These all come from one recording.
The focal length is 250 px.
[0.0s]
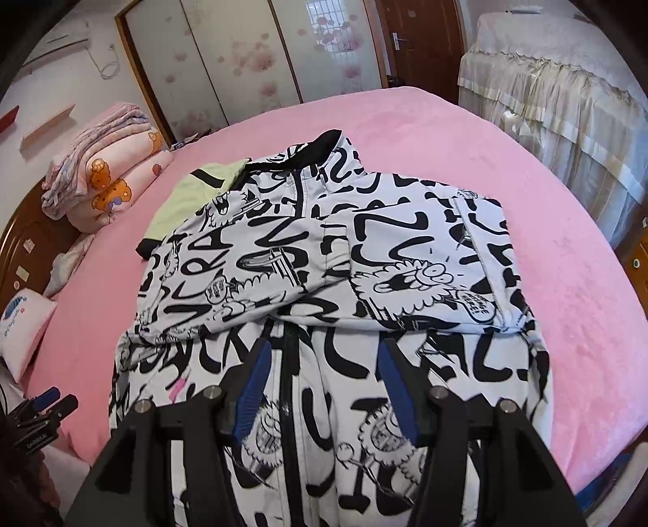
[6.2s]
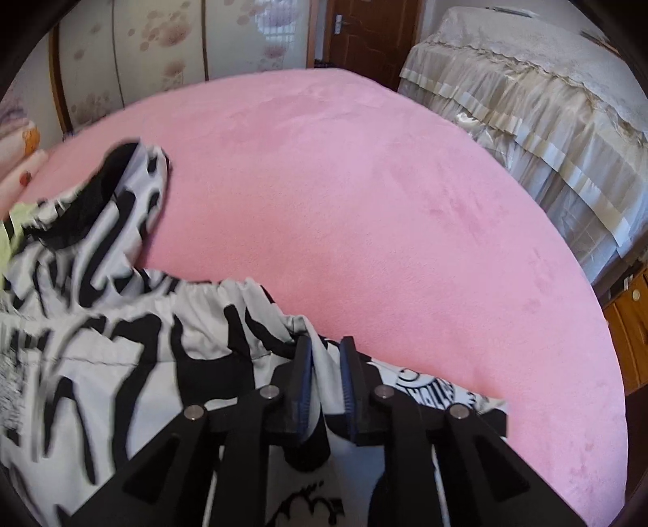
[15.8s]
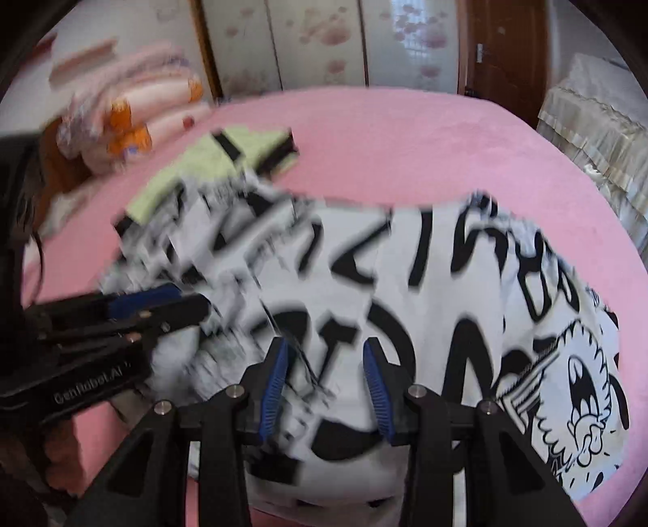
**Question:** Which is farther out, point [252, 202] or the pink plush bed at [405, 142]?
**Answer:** The pink plush bed at [405, 142], I'd say.

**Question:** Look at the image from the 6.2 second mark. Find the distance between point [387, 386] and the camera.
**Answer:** About 8.0 cm.

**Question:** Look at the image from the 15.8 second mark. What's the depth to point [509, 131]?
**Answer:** About 51.4 cm.

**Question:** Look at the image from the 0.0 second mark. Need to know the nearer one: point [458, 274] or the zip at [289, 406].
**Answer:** Closer: the zip at [289, 406]

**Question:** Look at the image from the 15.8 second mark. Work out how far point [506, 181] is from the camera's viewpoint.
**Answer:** About 32.5 cm from the camera.

